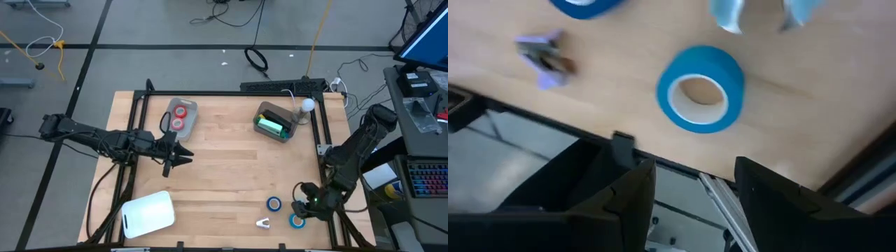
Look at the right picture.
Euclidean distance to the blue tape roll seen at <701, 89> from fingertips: 0.10 m.
